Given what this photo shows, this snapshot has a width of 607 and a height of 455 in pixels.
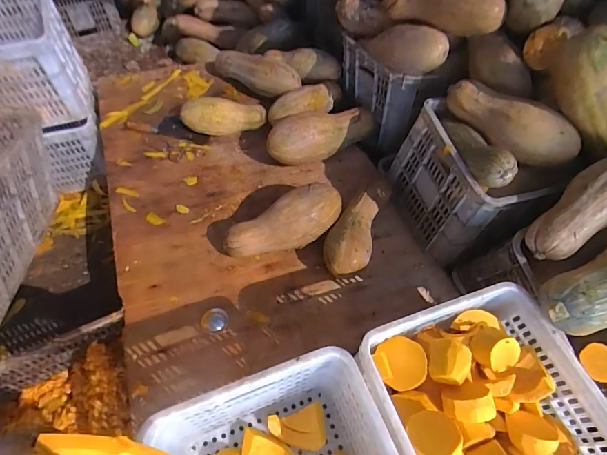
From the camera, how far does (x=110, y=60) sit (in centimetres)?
183.3

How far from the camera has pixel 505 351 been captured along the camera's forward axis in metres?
0.712

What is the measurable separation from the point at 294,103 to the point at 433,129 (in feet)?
1.452

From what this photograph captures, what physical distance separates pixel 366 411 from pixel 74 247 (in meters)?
1.161

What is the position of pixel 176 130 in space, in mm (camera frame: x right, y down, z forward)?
(-413, -316, 1284)

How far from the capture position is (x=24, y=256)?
3.004 ft

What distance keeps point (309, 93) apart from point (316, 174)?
0.263 meters

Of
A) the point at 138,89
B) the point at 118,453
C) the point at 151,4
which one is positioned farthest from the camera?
the point at 151,4

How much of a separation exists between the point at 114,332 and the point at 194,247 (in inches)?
11.65

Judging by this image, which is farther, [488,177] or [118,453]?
[488,177]

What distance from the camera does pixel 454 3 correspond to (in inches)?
38.05

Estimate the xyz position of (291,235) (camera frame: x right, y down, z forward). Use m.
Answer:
(-0.030, 0.020, 0.993)

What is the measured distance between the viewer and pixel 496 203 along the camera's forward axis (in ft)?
2.798

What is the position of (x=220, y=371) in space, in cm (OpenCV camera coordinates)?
(-19.0, 33.1, 90.1)

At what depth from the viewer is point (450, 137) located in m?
0.931

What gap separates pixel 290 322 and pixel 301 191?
33.2 cm

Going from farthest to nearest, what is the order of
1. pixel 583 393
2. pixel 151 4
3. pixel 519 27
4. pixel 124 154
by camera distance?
pixel 151 4
pixel 124 154
pixel 519 27
pixel 583 393

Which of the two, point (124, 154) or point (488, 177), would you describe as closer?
point (488, 177)

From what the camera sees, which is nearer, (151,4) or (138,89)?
(138,89)

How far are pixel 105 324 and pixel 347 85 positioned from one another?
3.459 feet

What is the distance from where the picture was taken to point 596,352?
28.33 inches

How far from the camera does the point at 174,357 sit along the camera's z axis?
0.922 m

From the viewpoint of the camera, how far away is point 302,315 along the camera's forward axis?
38.72 inches
